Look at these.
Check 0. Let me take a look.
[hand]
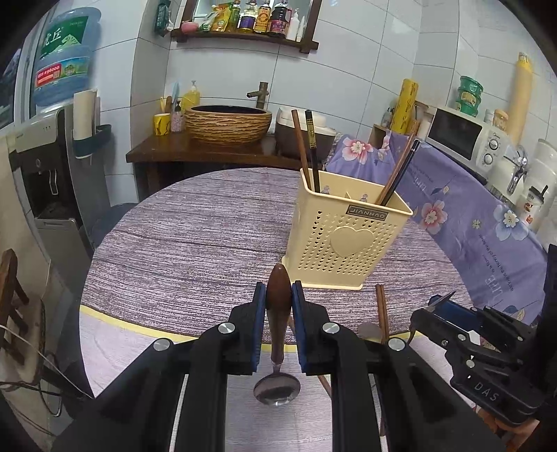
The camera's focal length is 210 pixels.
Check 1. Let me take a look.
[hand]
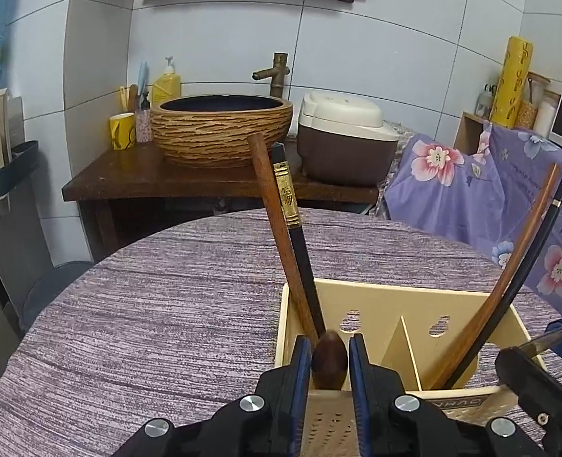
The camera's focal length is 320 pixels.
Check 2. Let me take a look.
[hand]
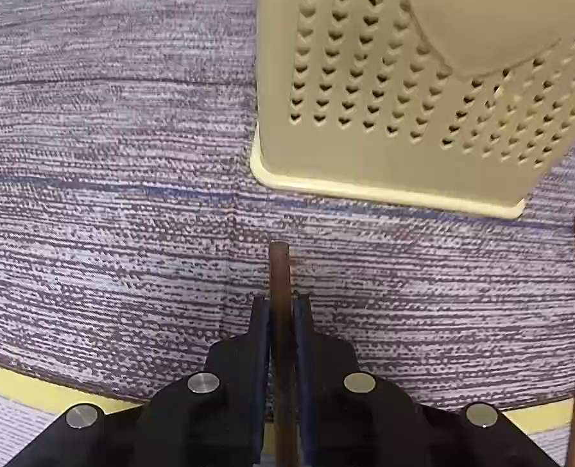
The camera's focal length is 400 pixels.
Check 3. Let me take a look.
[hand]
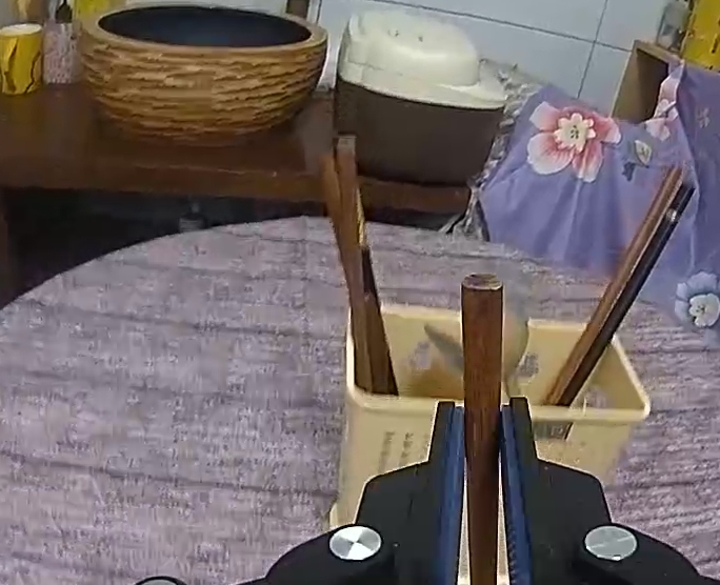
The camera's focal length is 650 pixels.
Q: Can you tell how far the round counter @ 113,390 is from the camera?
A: 45.6 centimetres
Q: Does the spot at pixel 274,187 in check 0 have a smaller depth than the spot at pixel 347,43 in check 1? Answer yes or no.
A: yes
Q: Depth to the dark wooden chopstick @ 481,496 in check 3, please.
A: 12.2 centimetres
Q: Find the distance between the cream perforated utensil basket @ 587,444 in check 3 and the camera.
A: 28.7 centimetres
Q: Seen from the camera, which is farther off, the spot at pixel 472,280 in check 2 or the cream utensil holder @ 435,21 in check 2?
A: the spot at pixel 472,280 in check 2
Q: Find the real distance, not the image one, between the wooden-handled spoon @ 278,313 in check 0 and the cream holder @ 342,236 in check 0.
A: 15.8 centimetres
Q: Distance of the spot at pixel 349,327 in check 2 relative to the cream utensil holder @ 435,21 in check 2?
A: 10.3 centimetres
